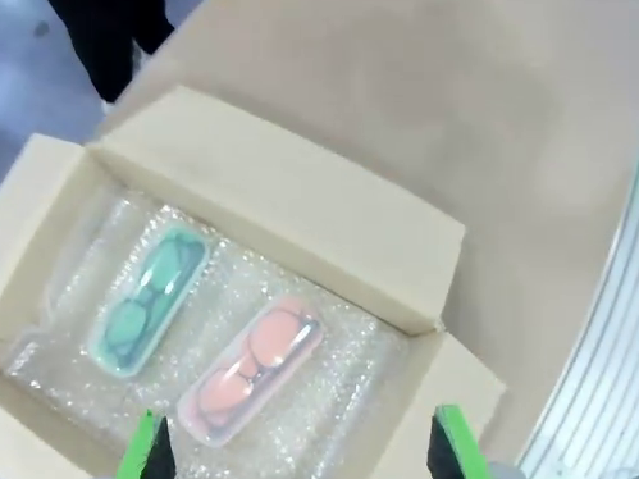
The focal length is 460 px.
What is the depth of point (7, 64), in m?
1.522
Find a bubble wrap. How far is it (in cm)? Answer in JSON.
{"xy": [264, 478], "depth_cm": 43.2}
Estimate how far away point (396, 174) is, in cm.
47.2
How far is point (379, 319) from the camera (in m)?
0.451
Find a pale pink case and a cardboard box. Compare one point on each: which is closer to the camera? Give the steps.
Pale pink case: pixel (278, 340), depth ~ 44.8 cm
Cardboard box: pixel (338, 224), depth ~ 39.3 cm
Comparison: 39.3 < 44.8
Closer: cardboard box
